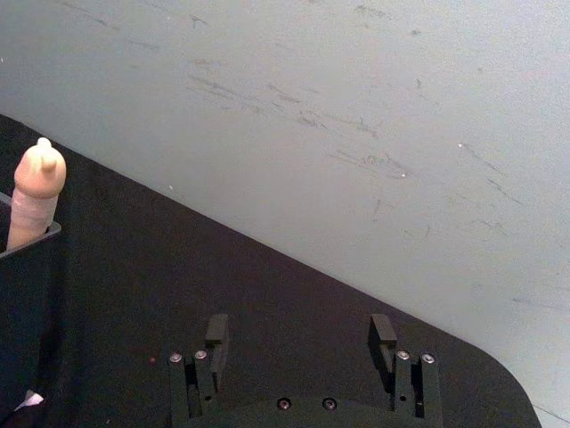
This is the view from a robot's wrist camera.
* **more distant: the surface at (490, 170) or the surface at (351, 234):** surface at (351, 234)
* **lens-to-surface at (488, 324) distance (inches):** 16.4
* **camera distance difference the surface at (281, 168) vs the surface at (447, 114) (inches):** 2.7
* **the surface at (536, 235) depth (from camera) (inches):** 14.4
